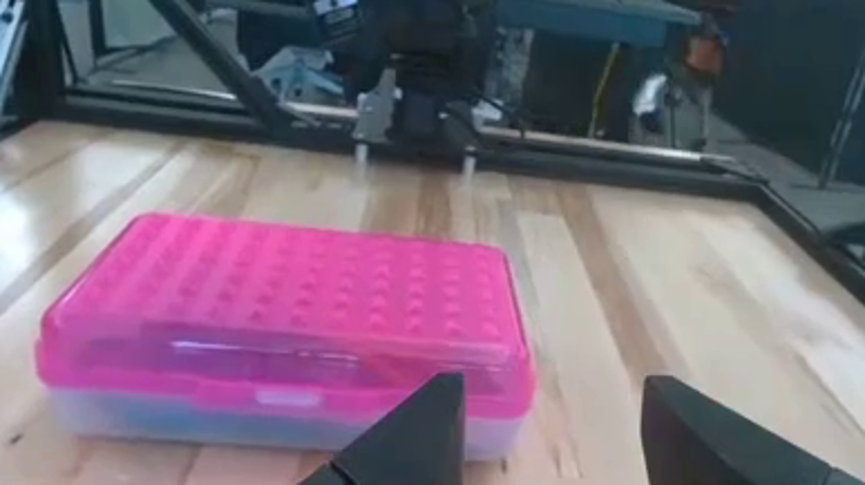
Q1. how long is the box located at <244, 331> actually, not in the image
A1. 0.202 m

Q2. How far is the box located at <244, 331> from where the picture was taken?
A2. 0.301 m

